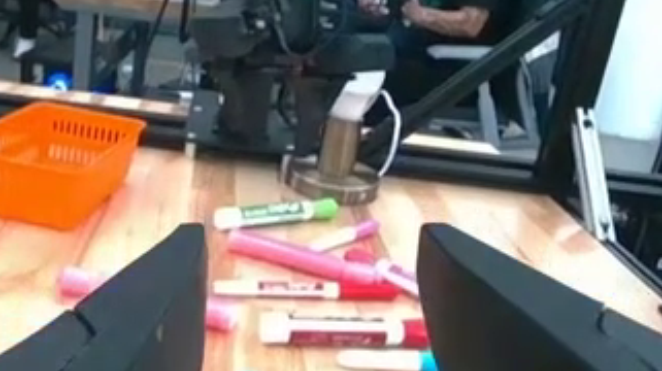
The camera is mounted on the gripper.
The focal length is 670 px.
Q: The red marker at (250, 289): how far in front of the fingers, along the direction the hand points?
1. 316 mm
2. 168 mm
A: 1. 316 mm
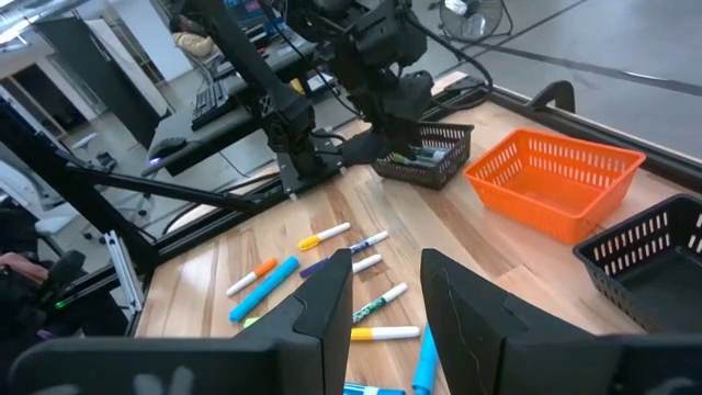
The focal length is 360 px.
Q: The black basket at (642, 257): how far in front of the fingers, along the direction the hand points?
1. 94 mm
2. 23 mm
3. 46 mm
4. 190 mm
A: 4. 190 mm
